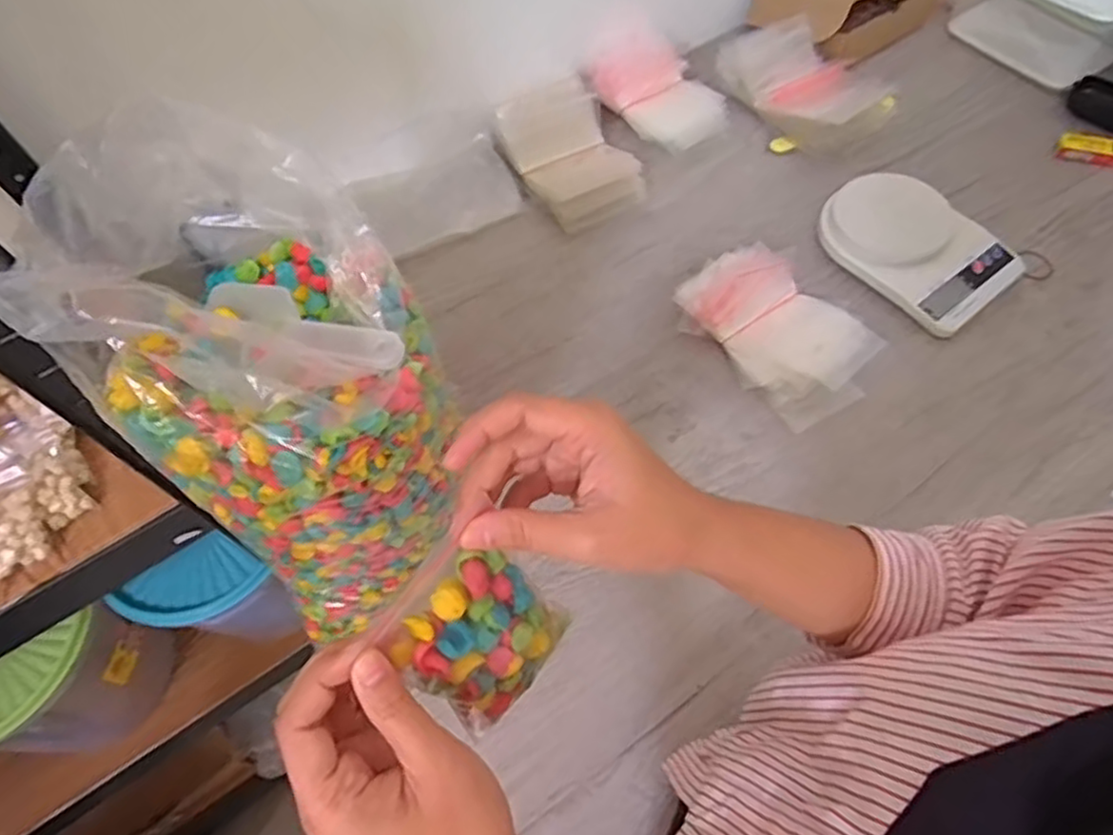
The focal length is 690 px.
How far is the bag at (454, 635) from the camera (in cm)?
29.8
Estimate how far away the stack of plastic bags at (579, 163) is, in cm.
75.7
